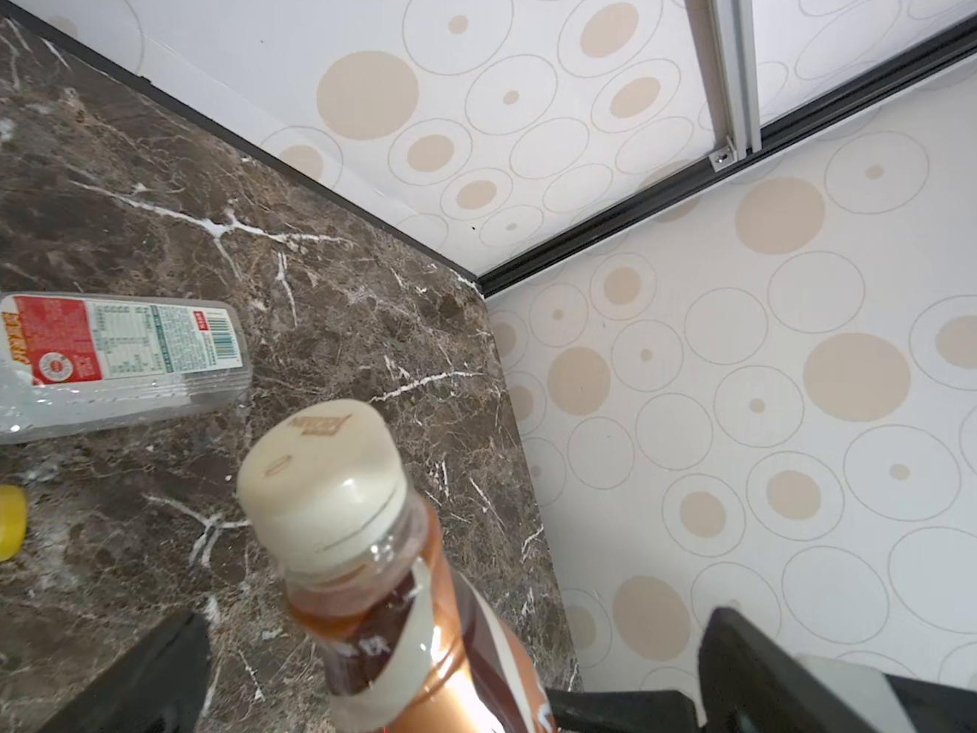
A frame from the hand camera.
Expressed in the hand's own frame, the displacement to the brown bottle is 0.1 cm left, 2.9 cm down and 0.1 cm forward.
